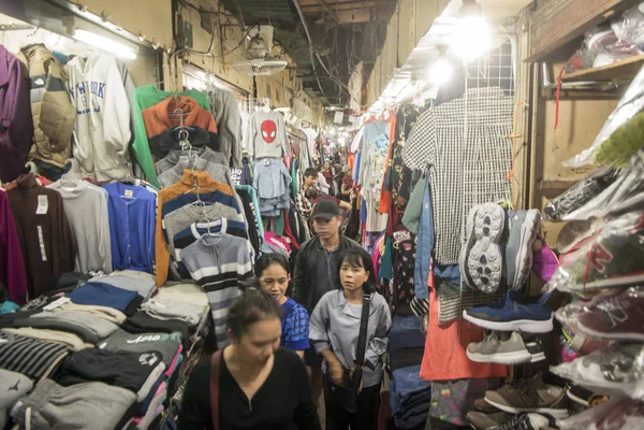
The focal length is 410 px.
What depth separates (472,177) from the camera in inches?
106

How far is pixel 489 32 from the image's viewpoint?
2.60 metres

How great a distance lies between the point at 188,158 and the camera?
10.9 ft

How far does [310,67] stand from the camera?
12461mm

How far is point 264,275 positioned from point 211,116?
1.76 m

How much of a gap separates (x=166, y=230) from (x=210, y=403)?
1.70 m

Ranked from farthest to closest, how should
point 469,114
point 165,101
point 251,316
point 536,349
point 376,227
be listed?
point 376,227 → point 165,101 → point 469,114 → point 536,349 → point 251,316

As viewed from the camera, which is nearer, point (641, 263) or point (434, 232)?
point (641, 263)

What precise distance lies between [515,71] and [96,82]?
9.36 feet

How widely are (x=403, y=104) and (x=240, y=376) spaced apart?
109 inches

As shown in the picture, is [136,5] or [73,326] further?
[136,5]

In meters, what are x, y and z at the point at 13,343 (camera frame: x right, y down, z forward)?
(-1.30, 0.54, 1.75)

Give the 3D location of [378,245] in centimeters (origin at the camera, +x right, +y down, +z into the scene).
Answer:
(59, 32, 434)

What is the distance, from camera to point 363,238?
591 cm

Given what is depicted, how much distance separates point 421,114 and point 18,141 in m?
2.67

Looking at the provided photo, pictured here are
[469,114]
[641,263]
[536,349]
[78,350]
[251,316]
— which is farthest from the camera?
[469,114]

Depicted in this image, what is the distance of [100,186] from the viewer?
3029 mm

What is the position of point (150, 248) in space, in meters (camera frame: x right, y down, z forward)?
(-1.24, 0.25, 3.01)

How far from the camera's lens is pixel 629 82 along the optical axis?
224 centimetres

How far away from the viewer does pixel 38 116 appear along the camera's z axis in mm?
2578

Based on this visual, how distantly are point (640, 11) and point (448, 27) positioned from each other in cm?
142

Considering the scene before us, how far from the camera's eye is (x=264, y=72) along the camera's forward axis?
586 centimetres
